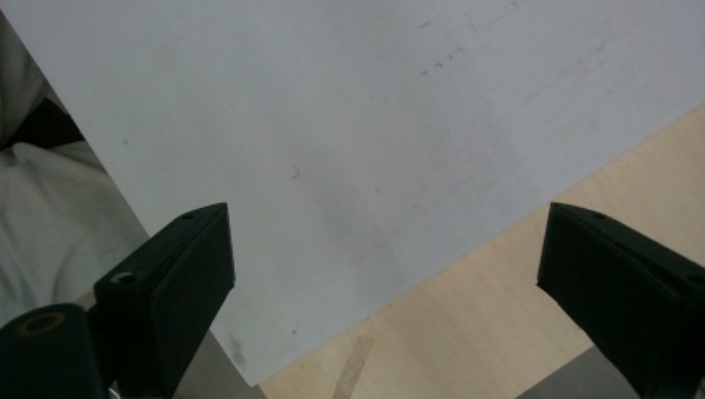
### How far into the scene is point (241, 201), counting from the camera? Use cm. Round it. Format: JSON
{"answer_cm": 23}

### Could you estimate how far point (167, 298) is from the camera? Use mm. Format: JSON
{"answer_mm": 64}

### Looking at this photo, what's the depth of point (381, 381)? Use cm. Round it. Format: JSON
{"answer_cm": 25}

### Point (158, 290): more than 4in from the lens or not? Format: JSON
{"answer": false}

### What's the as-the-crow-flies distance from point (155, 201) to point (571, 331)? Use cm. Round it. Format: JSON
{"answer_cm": 29}

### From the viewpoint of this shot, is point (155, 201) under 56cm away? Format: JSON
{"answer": true}

